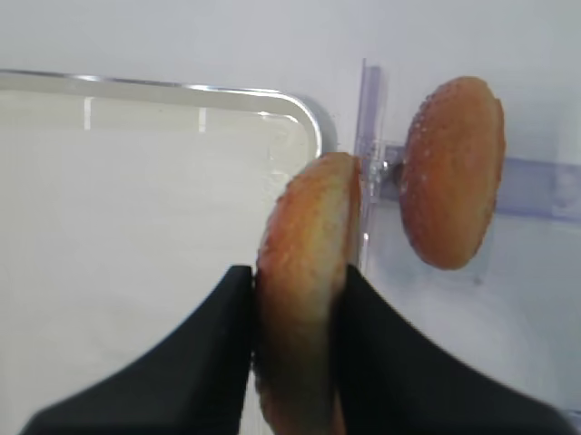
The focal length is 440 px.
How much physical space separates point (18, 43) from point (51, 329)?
206 millimetres

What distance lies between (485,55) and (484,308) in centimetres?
15.3

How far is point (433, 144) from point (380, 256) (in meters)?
0.105

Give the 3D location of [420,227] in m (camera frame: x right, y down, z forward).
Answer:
(0.059, 0.011, 0.207)

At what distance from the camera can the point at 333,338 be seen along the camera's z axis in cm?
10.1

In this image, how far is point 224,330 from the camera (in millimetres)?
84

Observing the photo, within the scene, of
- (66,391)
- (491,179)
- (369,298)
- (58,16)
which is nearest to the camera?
(369,298)

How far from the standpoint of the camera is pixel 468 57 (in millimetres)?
265

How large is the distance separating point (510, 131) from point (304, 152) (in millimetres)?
123

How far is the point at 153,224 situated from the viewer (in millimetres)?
308

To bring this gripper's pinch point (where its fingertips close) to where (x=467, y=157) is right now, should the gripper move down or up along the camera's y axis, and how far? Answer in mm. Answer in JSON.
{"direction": "up", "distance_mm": 44}

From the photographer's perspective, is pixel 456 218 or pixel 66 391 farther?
pixel 66 391

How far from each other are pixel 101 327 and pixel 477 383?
311 mm

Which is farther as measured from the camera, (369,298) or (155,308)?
(155,308)

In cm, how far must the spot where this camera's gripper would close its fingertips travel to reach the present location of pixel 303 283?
2.5

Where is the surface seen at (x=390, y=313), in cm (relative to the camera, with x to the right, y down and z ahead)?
(2.0, 2.2, 9.1)

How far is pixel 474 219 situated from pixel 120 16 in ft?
0.849

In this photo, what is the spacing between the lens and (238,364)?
0.311 ft

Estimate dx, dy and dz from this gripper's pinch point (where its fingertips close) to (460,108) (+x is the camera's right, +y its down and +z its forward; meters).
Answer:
(0.073, -0.066, 0.070)

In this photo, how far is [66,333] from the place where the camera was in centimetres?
32.7

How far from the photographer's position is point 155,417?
0.180 feet

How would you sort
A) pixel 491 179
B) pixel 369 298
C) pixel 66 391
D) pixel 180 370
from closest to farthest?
pixel 180 370 < pixel 369 298 < pixel 491 179 < pixel 66 391

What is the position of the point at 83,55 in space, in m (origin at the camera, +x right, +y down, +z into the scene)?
(-0.144, -0.101, 0.306)

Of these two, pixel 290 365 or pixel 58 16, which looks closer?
pixel 290 365

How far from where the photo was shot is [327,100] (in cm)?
28.2

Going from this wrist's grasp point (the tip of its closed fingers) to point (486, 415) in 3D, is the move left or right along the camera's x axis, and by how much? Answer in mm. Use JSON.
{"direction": "right", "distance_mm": 24}

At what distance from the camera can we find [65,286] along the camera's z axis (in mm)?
324
